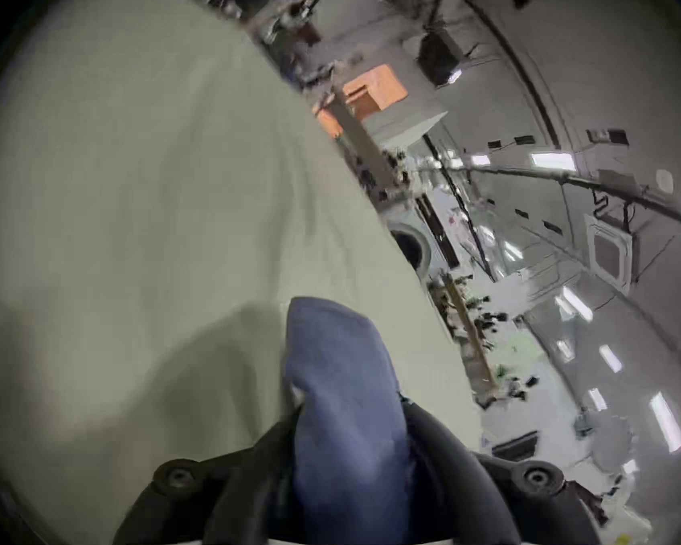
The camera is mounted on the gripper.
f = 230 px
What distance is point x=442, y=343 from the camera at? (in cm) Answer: 78.9
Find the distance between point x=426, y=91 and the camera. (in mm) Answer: 4529
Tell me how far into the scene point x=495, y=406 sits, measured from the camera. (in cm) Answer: 324.2
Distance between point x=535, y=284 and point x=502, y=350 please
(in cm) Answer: 268.8
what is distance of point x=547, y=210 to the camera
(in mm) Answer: 5427
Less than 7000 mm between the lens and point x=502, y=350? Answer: Yes.
